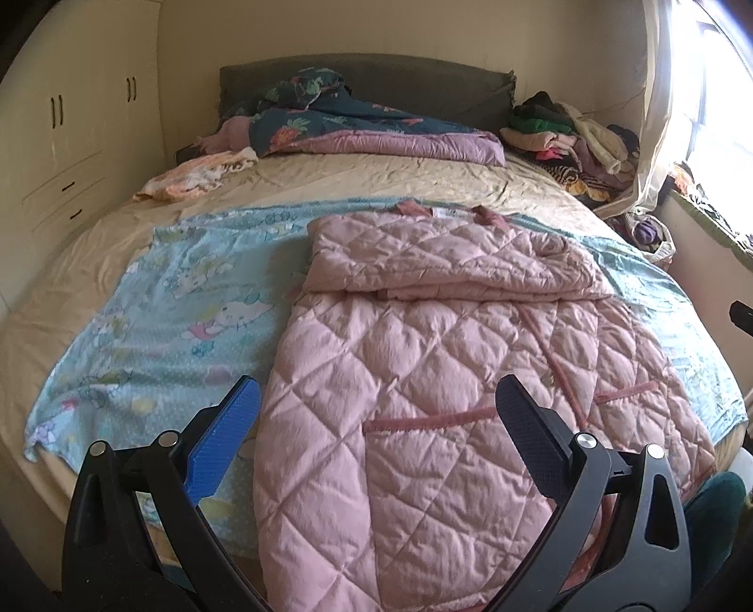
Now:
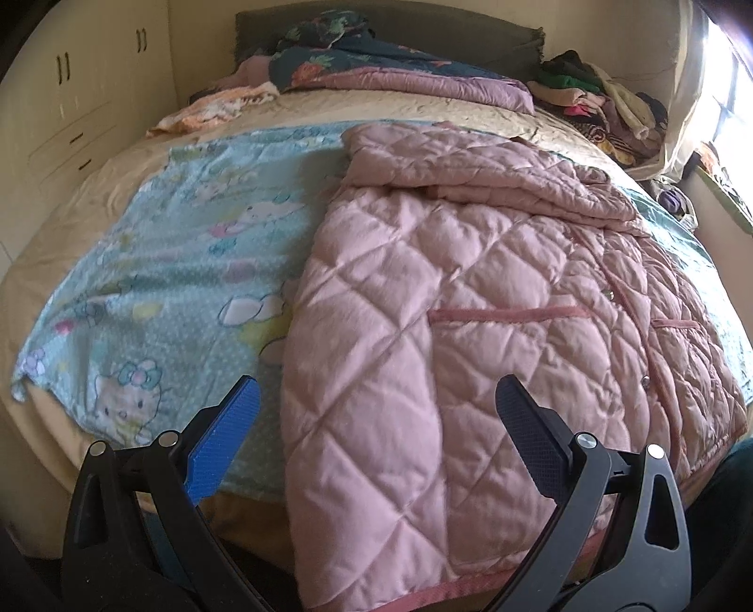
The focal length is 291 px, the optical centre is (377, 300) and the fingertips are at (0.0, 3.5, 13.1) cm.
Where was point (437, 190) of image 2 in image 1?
[387, 293]
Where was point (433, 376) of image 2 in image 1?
[365, 475]
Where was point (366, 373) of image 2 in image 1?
[312, 474]
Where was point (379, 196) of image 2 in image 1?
[335, 301]
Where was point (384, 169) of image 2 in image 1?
[338, 277]
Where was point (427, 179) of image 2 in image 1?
[376, 284]
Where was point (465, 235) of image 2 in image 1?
[407, 343]
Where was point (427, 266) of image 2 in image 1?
[367, 378]
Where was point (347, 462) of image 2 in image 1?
[298, 535]
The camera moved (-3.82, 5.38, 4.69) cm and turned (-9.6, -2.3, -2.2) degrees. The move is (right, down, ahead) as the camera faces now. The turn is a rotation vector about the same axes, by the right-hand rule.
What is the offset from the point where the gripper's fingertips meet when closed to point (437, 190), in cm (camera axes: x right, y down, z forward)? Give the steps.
In image 1: (387, 293)
Lens distortion: too large to triangulate
Estimated depth: about 29.8 cm
Right of the camera: about 6.7 cm
Down from the camera: about -12.0 cm
Offset = (right, down, depth) - fingertips = (6.7, -12.0, 29.8) - (0.0, 3.5, 13.1) = (6.7, -15.5, 16.7) cm
Between the fingers? no
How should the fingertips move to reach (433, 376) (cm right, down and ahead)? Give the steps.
In image 1: (365, 475)
Lens distortion: too large to triangulate
Estimated depth: about 16.6 cm
Right of the camera: about 3.4 cm
Down from the camera: about 4.5 cm
Offset = (right, down, depth) - fingertips = (3.4, 4.5, 16.6) - (0.0, 3.5, 13.1) = (3.4, 1.0, 3.5) cm
Between the fingers? no
